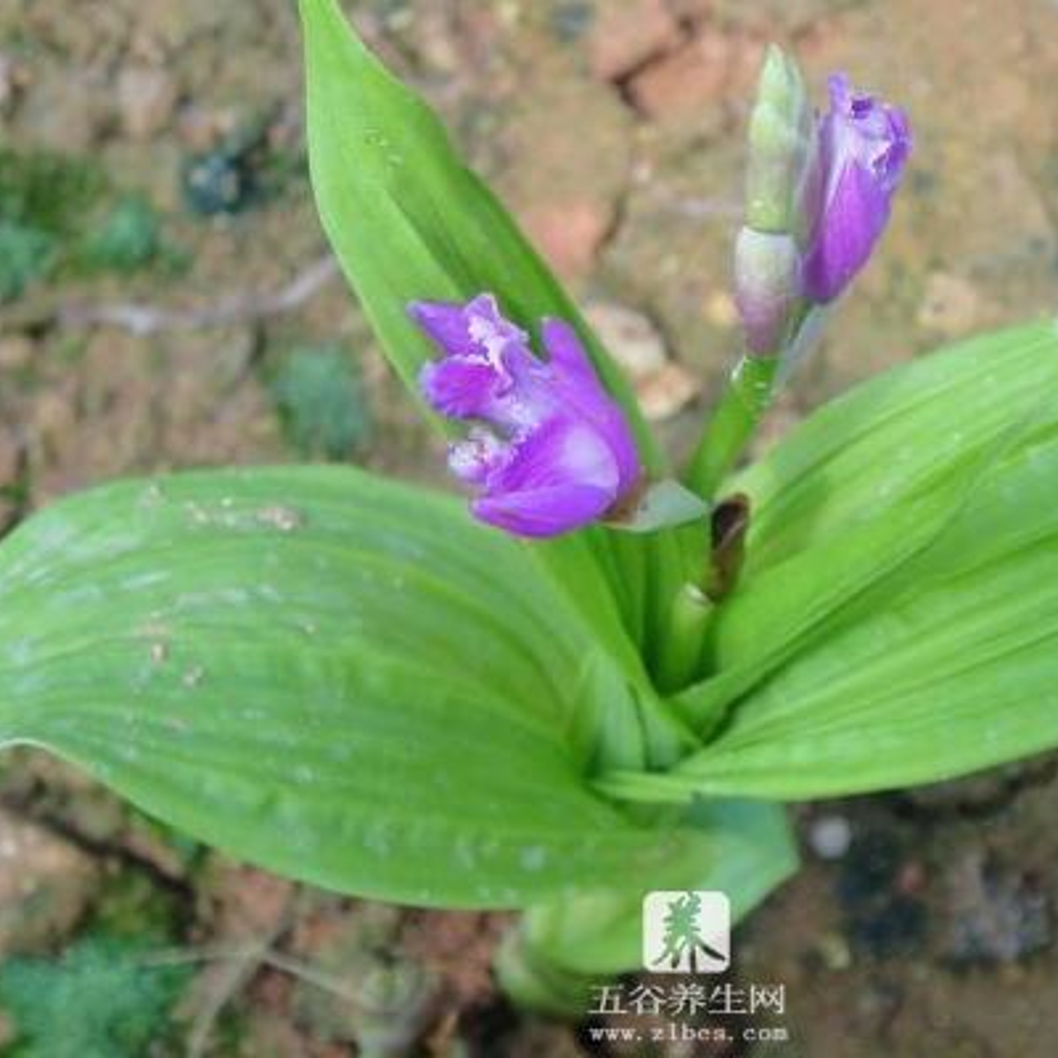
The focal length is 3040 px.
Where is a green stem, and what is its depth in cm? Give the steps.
Position in the image: (731, 424)
Endpoints: (696, 493), (768, 358)
Apparent size = √((768 − 696)² + (493 − 358)²) = 153 px
Physical size ≈ 2.2 cm
Distance = focal length × physical size ÷ apparent size = 3040 × 2.2 ÷ 153 = 43.7 cm
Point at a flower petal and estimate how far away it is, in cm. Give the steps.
Position in the image: (591, 398)
Endpoints: (546, 321), (636, 480)
Apparent size = √((636 − 546)² + (480 − 321)²) = 183 px
Physical size ≈ 2.4 cm
Distance = focal length × physical size ÷ apparent size = 3040 × 2.4 ÷ 183 = 39.9 cm
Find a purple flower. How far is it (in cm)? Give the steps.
Position in the image: (527, 419)
Endpoints: (440, 302), (596, 519)
Apparent size = √((596 − 440)² + (519 − 302)²) = 267 px
Physical size ≈ 3.5 cm
Distance = focal length × physical size ÷ apparent size = 3040 × 3.5 ÷ 267 = 39.9 cm
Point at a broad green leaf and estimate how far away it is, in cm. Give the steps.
Position in the image: (617, 911)
Endpoints: (506, 987), (789, 823)
Apparent size = √((789 − 506)² + (987 − 823)²) = 327 px
Physical size ≈ 5.5 cm
Distance = focal length × physical size ÷ apparent size = 3040 × 5.5 ÷ 327 = 51.1 cm
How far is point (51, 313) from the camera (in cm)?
61.8
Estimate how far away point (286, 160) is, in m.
0.638
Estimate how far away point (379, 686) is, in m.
0.451
